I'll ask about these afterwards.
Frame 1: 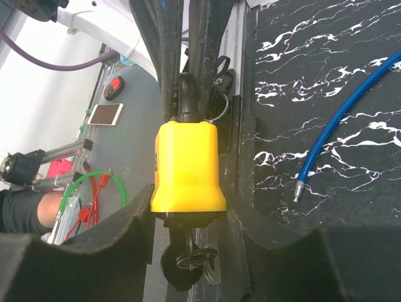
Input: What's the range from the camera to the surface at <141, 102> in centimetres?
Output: 76.3 centimeters
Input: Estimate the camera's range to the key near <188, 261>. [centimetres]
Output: 12.5 centimeters
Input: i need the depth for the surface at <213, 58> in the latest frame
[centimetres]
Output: 11.9 centimeters
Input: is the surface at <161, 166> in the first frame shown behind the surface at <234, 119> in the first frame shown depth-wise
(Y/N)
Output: N
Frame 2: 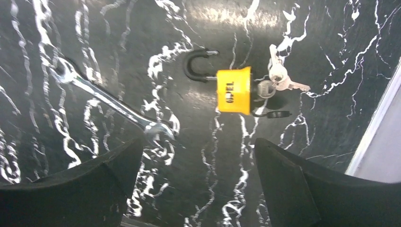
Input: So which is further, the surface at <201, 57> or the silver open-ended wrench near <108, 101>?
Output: The silver open-ended wrench near <108, 101>
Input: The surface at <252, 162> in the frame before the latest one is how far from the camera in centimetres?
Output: 47.7 centimeters
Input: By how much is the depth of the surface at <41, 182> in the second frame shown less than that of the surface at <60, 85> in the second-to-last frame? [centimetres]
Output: 224.7 centimeters
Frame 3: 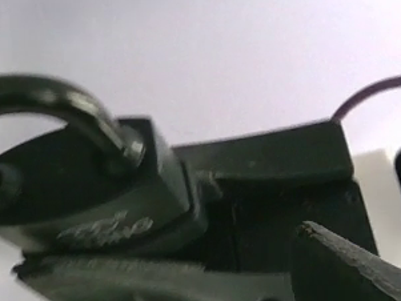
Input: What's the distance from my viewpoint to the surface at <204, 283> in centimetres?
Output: 18.2 centimeters
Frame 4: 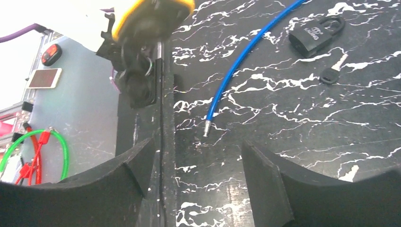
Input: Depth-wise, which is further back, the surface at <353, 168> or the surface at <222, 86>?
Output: The surface at <222, 86>
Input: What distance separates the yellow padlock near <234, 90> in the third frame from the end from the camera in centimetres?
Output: 20.7 centimeters
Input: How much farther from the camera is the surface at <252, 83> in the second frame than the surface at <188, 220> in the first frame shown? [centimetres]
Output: 10.1 centimeters
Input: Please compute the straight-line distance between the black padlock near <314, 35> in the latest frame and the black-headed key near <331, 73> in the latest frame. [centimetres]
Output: 7.2 centimeters
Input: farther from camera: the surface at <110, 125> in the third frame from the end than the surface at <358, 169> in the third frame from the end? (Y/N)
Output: Y
